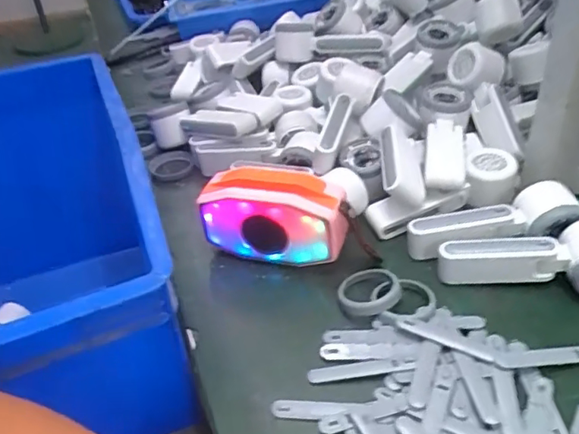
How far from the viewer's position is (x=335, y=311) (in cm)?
51.3

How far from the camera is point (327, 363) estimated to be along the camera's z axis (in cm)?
47.1

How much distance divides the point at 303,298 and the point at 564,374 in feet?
0.76

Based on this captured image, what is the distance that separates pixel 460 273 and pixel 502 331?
6.5 centimetres

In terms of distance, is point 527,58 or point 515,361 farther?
point 527,58

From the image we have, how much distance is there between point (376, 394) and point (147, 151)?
18.21 inches

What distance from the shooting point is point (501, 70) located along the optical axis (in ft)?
2.30

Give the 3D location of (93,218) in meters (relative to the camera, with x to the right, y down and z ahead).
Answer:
(-0.307, 0.003, 0.853)

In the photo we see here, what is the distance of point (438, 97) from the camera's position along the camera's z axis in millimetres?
650

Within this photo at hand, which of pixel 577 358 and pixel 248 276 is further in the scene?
pixel 248 276

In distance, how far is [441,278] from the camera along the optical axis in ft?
1.74

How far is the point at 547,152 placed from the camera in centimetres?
59.2

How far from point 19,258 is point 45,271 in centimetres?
4.7

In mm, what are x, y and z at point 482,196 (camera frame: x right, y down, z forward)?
(205, -21, 591)

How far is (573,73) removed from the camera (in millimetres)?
523

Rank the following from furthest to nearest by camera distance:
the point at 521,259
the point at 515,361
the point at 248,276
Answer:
1. the point at 248,276
2. the point at 521,259
3. the point at 515,361

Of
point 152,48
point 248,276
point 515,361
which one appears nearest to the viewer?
point 515,361

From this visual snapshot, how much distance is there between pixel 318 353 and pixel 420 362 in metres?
0.09

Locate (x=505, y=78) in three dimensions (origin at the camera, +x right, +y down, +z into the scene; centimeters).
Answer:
(27.4, -17.5, 70.5)

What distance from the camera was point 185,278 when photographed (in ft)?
1.90

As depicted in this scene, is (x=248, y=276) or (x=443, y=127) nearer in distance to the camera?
(x=248, y=276)

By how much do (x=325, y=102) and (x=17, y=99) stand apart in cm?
39.0

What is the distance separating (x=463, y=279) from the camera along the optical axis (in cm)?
52.4
